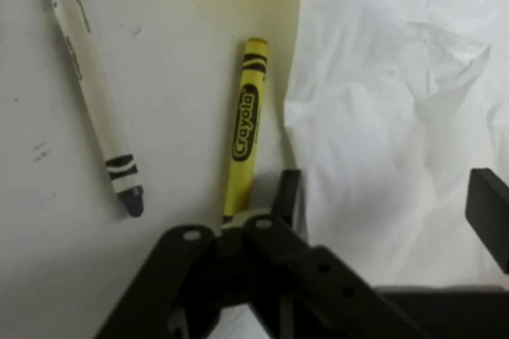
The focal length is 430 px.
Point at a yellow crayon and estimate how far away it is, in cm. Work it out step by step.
Pixel: (255, 50)
Edges: (236, 214), (257, 38)
Size in pixels = √((257 − 236)² + (214 − 38)²) = 177 px
True size ≈ 6.6 cm
Distance from the camera = focal length × true size / size in pixels = 430 × 6.6 / 177 = 16.0 cm
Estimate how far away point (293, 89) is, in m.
0.18
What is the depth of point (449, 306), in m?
0.09
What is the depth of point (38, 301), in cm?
13.0
